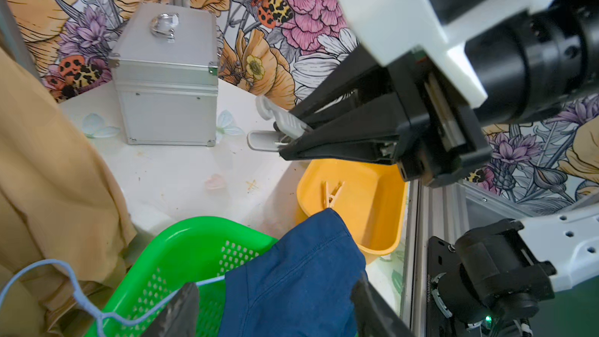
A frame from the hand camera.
gripper needs to line up with the yellow tub at [375, 207]. which way should it move sideways, left or right? -> right
moving the gripper 400 mm forward: do the fingertips end up short of the beige clothespin at [328, 196]? (Y/N) -> N
Quick check: is the beige clothespin at [328, 196] left or right of the hand in the frame? -> right
